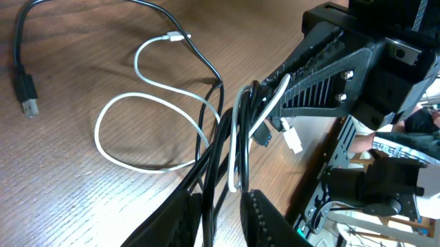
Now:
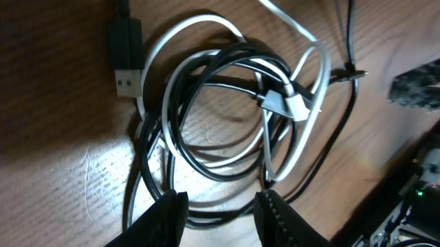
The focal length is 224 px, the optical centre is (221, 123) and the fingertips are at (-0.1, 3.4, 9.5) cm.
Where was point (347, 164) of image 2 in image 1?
[267, 162]
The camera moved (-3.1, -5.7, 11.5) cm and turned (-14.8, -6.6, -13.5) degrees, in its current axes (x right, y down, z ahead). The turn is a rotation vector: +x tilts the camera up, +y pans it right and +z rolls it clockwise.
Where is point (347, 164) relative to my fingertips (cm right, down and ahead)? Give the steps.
Same point in image 1: (267, 162)
Lens distortion: small
With the camera's turn undone = (267, 162) rotated by (14.8, 6.6, 13.5) degrees = (290, 117)
Parallax in x = 290 - 347 = -57 px
Pixels from centre = 290 - 221 = 69 px
Depth = (focal length * move right - pixels from centre * move ahead) / parallax = (224 * (-3.1) - 69 * 11.5) / (-57) = (-694.4 - 793.5) / (-57) = -1487.9 / (-57) = 26.1 cm
Right of the camera = (x - centre x) * depth / focal length = (347 - 221) * 26.1 / 224 = 14.7 cm
Down from the camera = (y - centre y) * depth / focal length = (164 - 123) * 26.1 / 224 = 4.8 cm
From the fingertips = (right, down, depth) - fingertips = (14.7, 4.8, 26.1) - (-0.1, 3.4, 9.5) = (14.8, 1.4, 16.6) cm
Is that point where the fingertips would close? no
